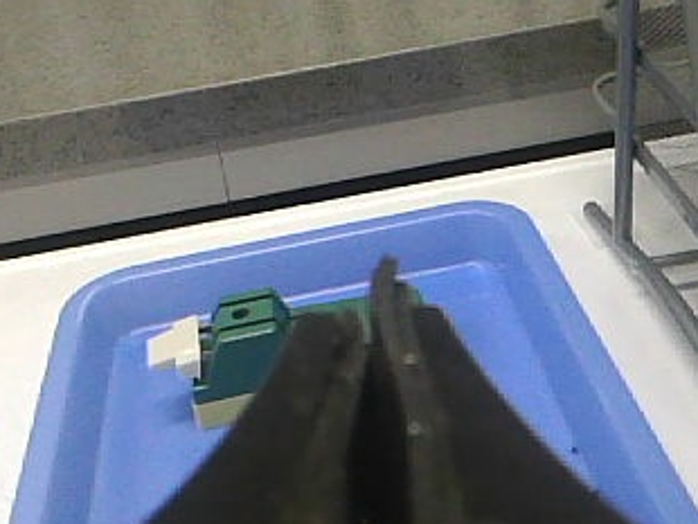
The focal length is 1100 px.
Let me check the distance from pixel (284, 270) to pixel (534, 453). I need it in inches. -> 21.3 in
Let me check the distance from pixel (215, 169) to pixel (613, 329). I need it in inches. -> 11.1 in
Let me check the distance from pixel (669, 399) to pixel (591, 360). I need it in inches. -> 1.9 in
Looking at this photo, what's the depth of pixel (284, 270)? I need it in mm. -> 624 mm
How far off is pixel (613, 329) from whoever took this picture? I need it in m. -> 0.567 m
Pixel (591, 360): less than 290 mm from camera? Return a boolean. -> false
